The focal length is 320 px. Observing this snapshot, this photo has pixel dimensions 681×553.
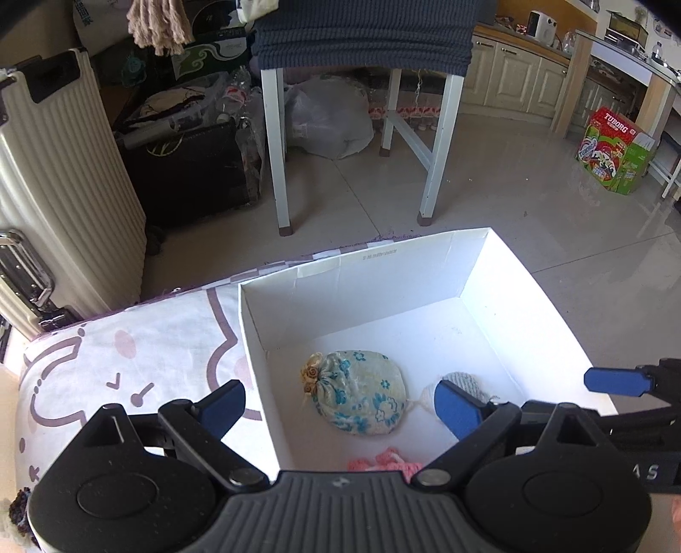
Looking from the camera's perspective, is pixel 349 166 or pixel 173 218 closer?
pixel 173 218

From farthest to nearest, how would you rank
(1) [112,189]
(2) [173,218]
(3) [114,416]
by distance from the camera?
1. (2) [173,218]
2. (1) [112,189]
3. (3) [114,416]

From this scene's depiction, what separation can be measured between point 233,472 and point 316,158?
1023mm

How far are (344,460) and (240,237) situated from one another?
1.939 ft

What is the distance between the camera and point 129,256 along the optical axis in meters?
0.45

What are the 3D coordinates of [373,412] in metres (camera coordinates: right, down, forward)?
(0.033, 0.098, 0.280)

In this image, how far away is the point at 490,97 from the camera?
127.6 cm

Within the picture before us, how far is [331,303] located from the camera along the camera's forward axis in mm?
313

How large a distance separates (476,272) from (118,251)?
521 mm

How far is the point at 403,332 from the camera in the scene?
342 millimetres

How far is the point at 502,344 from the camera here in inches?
12.23

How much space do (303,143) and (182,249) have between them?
0.52 m

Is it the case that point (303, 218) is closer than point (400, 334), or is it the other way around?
point (400, 334)

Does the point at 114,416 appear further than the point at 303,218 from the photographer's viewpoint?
No

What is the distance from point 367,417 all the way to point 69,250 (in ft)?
1.29

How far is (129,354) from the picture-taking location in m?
0.32

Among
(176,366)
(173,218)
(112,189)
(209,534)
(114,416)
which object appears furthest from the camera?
(173,218)

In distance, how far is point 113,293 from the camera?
38.2 centimetres

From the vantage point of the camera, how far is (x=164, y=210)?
667 millimetres

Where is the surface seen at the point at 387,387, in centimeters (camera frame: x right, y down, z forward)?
(4.7, 7.9, 29.5)

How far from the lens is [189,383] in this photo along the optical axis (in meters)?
0.30

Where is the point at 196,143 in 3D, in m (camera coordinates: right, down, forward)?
(-0.329, -0.376, 0.608)

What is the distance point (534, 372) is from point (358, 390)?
0.598 ft
